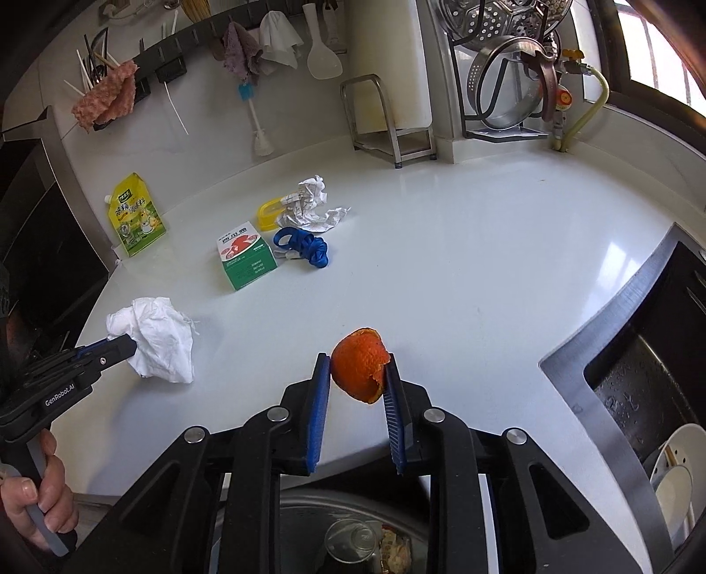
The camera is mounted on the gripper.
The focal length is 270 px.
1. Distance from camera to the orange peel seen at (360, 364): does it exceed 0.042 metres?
yes
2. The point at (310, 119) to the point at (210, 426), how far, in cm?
59.7 centimetres
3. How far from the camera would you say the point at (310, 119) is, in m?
0.498 metres
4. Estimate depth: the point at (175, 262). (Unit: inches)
14.4 inches
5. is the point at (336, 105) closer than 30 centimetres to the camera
no
